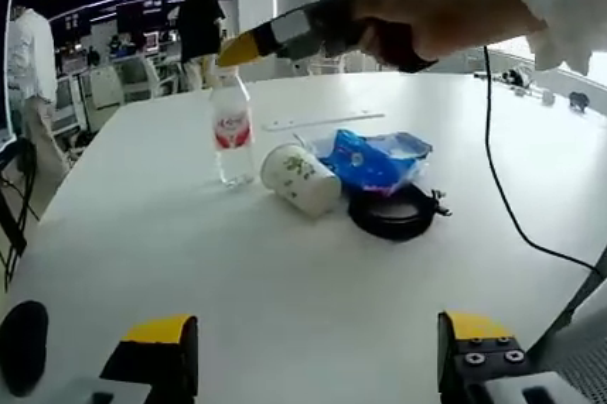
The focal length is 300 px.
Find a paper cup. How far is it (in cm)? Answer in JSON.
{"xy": [299, 177], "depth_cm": 33.6}
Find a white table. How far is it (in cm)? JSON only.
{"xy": [279, 303], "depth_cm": 24.3}
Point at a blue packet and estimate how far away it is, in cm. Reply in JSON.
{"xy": [377, 157], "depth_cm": 39.1}
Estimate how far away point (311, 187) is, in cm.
32.7
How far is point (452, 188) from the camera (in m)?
0.41
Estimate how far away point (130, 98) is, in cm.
240.2
